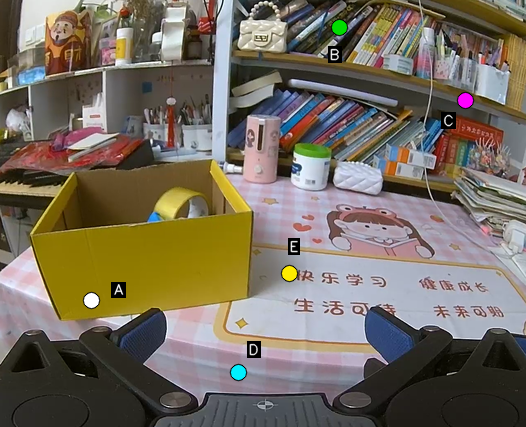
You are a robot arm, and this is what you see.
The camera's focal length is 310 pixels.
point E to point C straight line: 81.2 centimetres
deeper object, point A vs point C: Point C
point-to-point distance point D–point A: 18.3 centimetres
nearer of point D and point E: Point D
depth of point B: 72.0 centimetres
